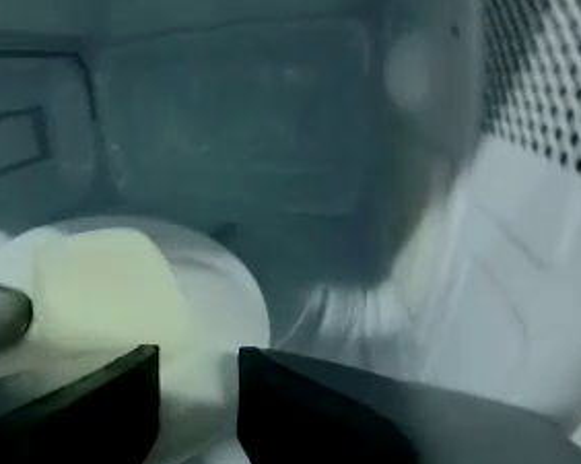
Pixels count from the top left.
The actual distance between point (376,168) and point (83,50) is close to 29 cm.
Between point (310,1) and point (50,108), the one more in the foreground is point (310,1).
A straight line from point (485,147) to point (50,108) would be 34 cm long.
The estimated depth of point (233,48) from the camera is 24 cm.
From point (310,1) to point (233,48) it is 8 cm.
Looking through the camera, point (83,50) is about 23 cm away.
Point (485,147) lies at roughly 7 cm from the camera.
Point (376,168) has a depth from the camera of 24 cm.
